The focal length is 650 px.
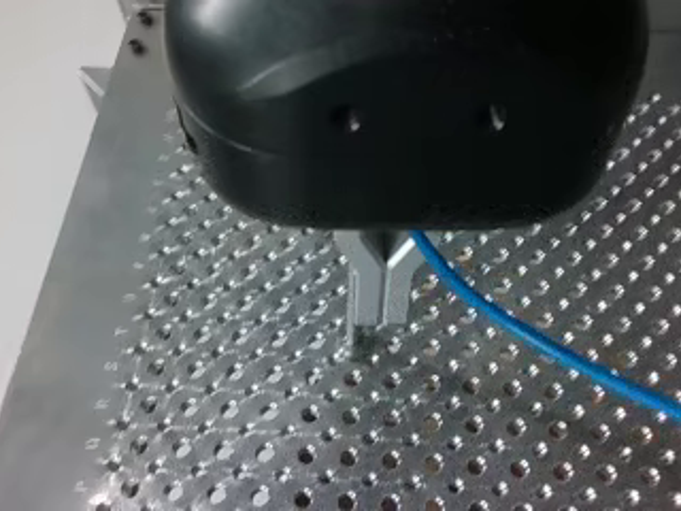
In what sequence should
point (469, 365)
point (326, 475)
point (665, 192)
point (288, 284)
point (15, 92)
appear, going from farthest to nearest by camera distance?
point (15, 92) → point (665, 192) → point (288, 284) → point (469, 365) → point (326, 475)

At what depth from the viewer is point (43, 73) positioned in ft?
1.579

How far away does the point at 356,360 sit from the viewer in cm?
33.1

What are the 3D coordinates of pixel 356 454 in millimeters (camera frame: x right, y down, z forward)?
(8, 95, 306)

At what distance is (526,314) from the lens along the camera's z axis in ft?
1.137

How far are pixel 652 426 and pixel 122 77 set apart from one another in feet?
1.253

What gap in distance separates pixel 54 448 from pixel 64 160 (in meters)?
0.203

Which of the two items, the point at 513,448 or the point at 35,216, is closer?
the point at 513,448

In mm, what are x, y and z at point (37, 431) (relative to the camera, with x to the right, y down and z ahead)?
(-147, 85, 311)

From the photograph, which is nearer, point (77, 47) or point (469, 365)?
point (469, 365)

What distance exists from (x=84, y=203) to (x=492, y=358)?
0.250 m

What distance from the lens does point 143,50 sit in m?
0.454

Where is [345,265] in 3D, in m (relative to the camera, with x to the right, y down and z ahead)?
(0.003, 0.005, 0.362)

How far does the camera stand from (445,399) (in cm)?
32.1

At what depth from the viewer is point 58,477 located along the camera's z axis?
0.300m

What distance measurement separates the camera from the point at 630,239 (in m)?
0.372

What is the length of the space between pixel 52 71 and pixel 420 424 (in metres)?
0.374

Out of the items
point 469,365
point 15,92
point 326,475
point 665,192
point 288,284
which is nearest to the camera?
point 326,475

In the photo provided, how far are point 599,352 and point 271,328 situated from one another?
6.72 inches

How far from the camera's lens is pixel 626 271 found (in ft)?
1.184

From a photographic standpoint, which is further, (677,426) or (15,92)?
(15,92)

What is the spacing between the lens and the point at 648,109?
0.428 metres

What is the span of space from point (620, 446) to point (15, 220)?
0.361 metres
